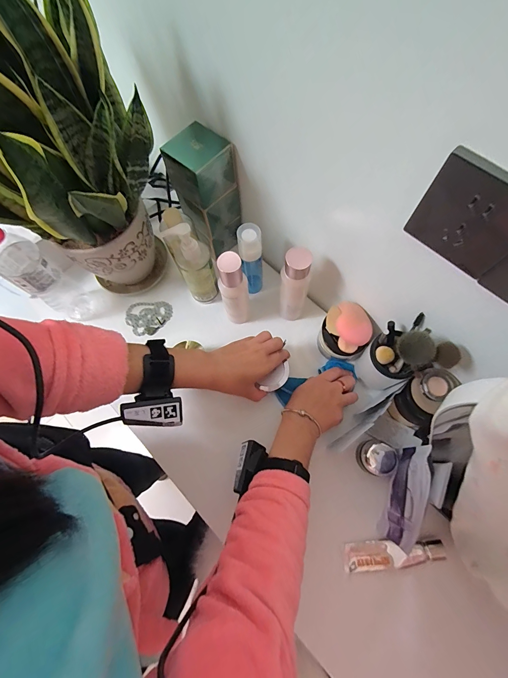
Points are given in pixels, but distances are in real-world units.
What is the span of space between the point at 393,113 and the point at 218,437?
0.732 m

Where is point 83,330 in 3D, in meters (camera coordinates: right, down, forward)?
(-0.182, -0.009, 0.326)

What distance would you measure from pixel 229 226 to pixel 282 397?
32.0cm

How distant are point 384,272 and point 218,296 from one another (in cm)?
29.1

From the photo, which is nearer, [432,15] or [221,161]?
[221,161]

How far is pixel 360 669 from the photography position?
39.6 centimetres

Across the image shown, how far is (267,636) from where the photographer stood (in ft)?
0.775

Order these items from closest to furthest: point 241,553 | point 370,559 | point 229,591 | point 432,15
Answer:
point 229,591
point 241,553
point 370,559
point 432,15

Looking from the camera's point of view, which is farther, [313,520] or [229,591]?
[313,520]

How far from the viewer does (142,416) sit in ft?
1.168

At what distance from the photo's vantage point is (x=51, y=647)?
163 mm

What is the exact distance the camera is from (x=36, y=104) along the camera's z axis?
29.3cm

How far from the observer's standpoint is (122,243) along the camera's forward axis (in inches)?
18.34

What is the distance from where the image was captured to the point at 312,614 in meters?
0.399

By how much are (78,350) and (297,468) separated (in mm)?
288

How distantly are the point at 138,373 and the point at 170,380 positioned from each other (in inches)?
1.61

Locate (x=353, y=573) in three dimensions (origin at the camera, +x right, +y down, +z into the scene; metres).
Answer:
(0.138, 0.328, 0.426)

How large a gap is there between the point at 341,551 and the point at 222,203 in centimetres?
55.8

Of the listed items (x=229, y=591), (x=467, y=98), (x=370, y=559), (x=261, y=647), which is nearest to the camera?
(x=261, y=647)

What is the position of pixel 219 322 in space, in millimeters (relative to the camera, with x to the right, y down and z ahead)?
(-65, -31, 575)

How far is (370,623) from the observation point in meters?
0.410

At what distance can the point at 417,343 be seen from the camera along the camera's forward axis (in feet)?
1.172
